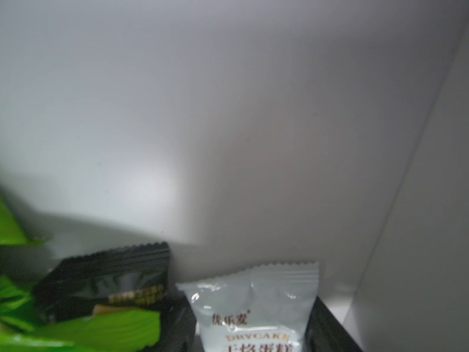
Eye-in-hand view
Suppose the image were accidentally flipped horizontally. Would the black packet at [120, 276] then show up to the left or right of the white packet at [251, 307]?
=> Right
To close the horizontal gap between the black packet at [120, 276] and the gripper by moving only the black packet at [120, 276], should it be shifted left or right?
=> Right
